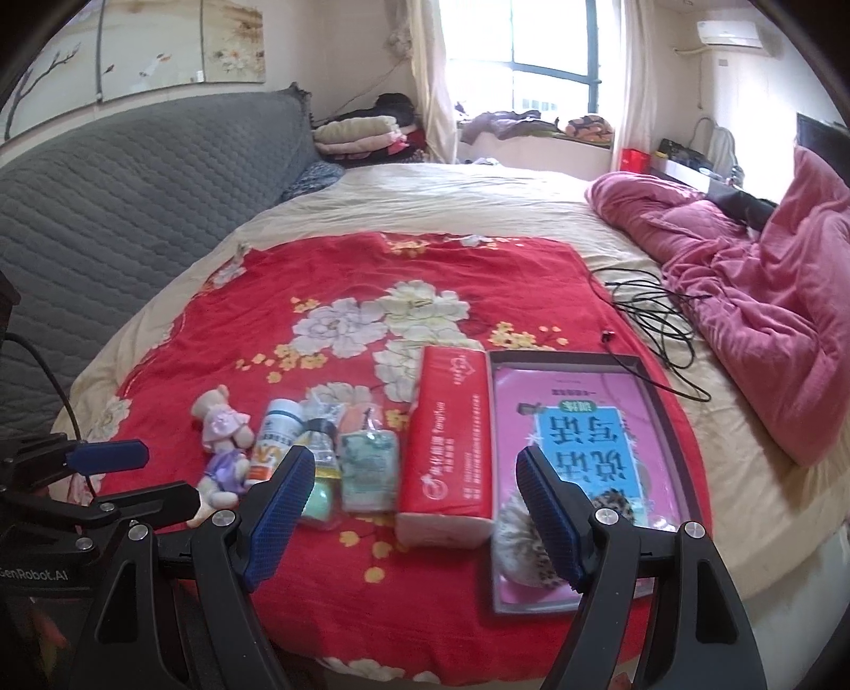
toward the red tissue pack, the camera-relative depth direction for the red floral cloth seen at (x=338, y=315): closer
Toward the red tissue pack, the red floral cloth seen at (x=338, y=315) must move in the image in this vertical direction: down.
